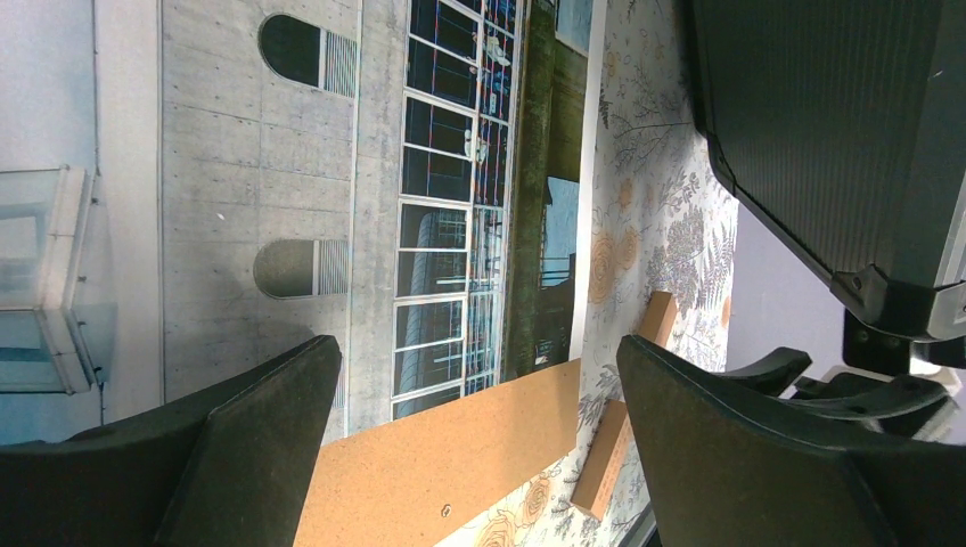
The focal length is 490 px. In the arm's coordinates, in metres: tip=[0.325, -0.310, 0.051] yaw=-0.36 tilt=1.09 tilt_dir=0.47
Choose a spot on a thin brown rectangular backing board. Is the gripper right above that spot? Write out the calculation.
Thin brown rectangular backing board: pixel (431, 466)
Where the gripper would land: (394, 321)
Gap right in the picture ≈ 0.019 m
Gap up in the picture ≈ -0.064 m
Picture right, in the arm's axes = (cos(yaw), sin(yaw)) = (cos(-0.36), sin(-0.36)) = (0.936, -0.352)
Picture up, in the arm's axes = (-sin(yaw), cos(yaw)) = (0.352, 0.936)
Move = gap right × picture right + gap up × picture up = 0.019 × (0.936, -0.352) + (-0.064) × (0.352, 0.936) = (-0.005, -0.067) m
Goal = tip + move = (0.325, -0.310) + (-0.005, -0.067) = (0.320, -0.377) m
Length of the move = √((-0.005)² + (-0.067)²) = 0.067 m
Lined up (within 0.02 m)? 0.067 ≥ 0.02, so no
